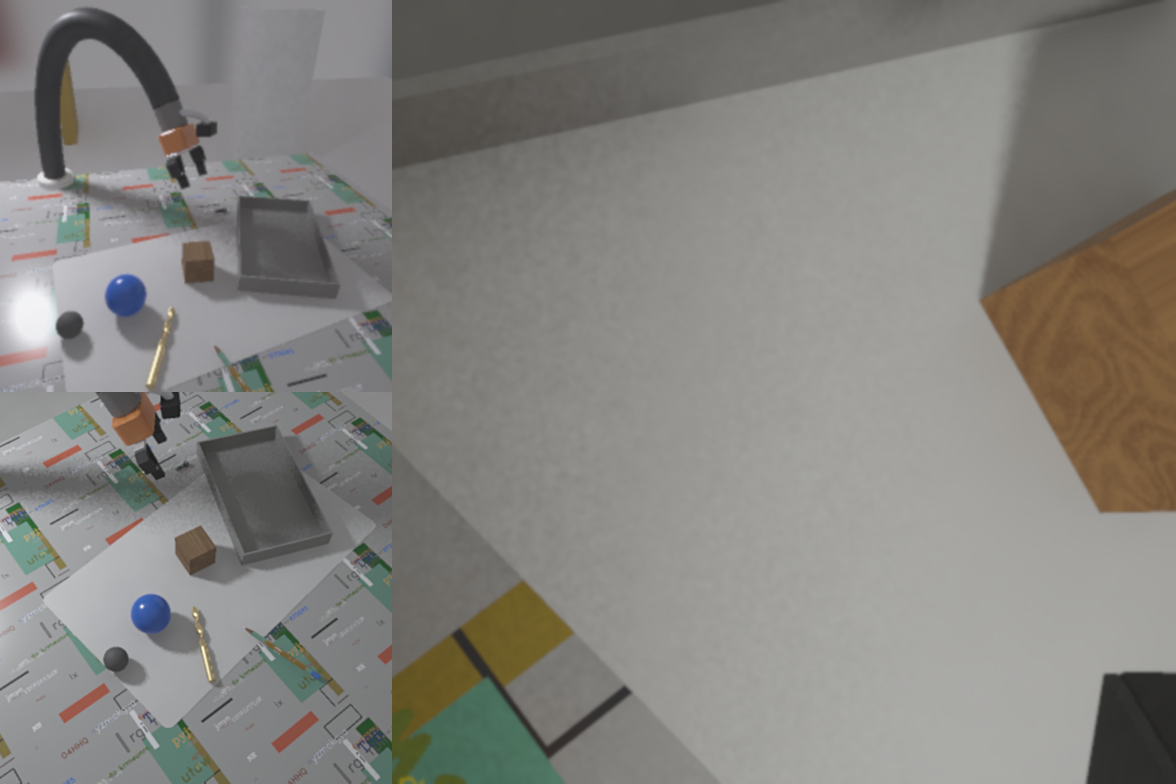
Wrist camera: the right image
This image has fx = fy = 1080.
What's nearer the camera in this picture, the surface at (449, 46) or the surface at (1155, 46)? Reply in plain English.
The surface at (449, 46) is closer to the camera.

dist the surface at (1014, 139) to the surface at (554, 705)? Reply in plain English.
About 0.154 m apart.

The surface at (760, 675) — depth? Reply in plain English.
0.215 m or so.

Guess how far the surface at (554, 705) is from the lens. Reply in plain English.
Maybe 0.205 m.

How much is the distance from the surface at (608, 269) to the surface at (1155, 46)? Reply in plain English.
About 0.137 m.

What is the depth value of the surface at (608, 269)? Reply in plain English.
Approximately 0.217 m.

